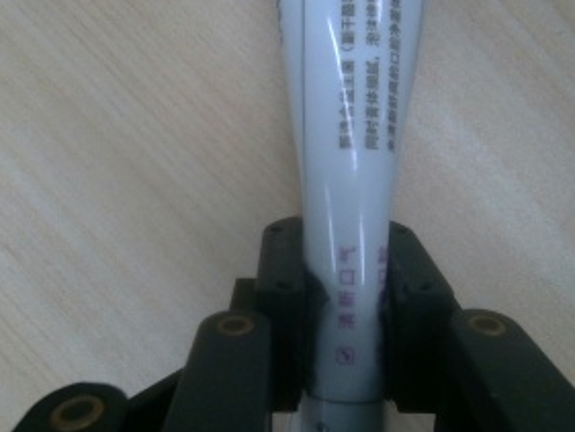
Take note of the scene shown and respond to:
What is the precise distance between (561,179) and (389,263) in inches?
2.47

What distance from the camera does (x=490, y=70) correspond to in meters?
0.11

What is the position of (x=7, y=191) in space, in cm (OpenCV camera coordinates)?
(-7.6, -0.7, 12.1)

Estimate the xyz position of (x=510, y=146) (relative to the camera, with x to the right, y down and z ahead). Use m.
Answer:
(0.057, -0.018, 0.113)

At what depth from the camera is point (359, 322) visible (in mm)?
78

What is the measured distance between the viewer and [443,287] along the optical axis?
73mm

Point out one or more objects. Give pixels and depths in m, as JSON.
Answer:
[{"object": "white tube", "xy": [344, 132], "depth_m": 0.072}]

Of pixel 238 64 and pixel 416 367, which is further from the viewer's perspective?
pixel 238 64

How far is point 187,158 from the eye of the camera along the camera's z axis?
0.387 ft

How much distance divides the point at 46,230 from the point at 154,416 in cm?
7.9

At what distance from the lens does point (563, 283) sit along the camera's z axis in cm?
11.4

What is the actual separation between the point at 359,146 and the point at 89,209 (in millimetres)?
81

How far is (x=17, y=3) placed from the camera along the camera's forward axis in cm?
11.8

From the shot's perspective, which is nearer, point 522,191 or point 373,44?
point 373,44

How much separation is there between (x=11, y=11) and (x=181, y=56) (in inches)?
1.85

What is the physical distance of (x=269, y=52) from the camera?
0.12 m

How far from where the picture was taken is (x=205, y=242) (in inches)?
4.68
